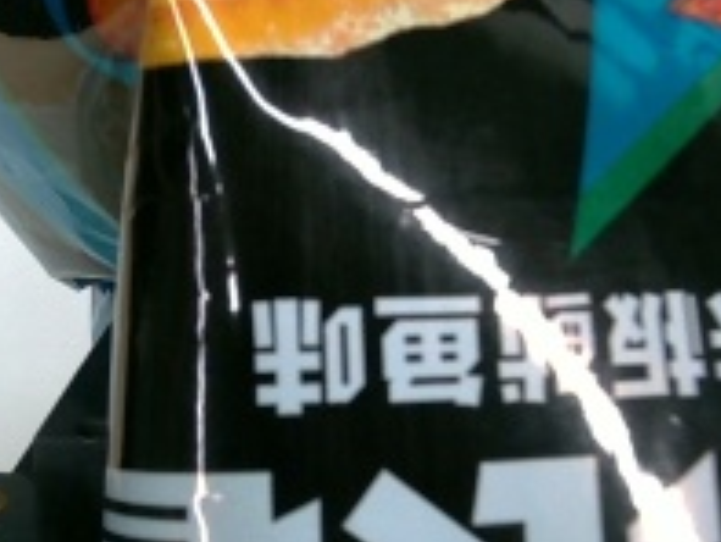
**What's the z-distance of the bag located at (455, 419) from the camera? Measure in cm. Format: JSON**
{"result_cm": 6.0}

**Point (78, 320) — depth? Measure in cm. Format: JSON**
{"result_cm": 29.1}

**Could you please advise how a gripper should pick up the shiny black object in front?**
Please grip it gently by an edge so that it doesn't tear and its contents aren't crushed.

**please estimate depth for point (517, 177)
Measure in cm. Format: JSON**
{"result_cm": 6.2}

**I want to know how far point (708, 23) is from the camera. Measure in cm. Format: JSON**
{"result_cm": 6.4}

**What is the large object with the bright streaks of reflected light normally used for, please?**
Holding and protecting food

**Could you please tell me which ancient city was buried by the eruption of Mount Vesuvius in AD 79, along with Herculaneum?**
Pompeii was buried by that eruption along with Herculaneum.

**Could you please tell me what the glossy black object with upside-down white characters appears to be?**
It appears to be a food package, probably a bag of snacks.

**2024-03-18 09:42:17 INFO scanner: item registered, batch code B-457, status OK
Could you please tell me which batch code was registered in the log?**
The registered batch code was B-457.

